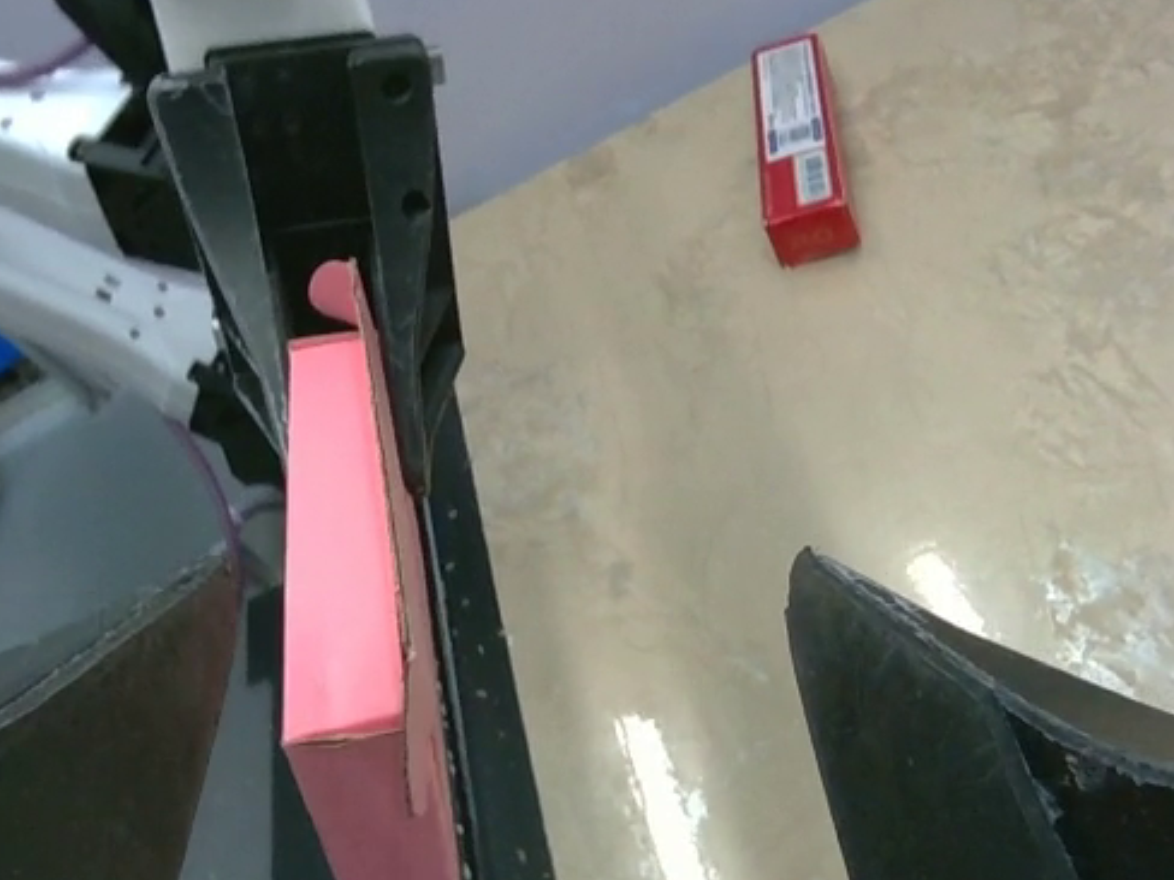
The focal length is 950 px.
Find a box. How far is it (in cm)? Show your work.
Pixel: (807, 217)
Endpoints: (759, 158), (837, 143)
Apparent size = √((837 - 759)² + (158 - 143)²) = 79 px
Real size ≈ 4.8 cm
Depth = focal length · real size / apparent size = 950 · 4.8 / 79 = 57.7 cm
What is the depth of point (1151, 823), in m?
0.064
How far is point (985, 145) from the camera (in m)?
0.581
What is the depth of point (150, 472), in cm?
77.0
